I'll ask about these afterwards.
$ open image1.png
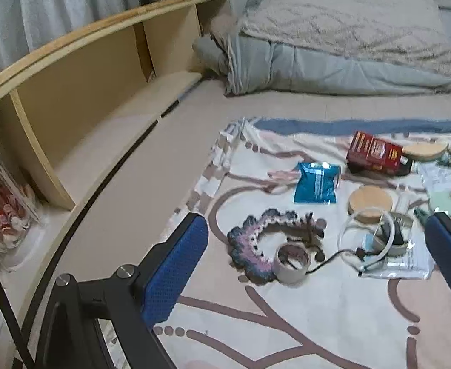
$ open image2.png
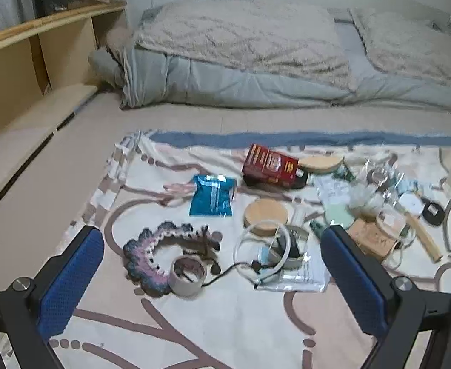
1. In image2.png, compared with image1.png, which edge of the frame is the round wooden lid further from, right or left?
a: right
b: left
a
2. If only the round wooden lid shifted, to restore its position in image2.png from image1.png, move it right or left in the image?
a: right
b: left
b
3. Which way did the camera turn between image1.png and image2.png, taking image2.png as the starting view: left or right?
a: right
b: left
b
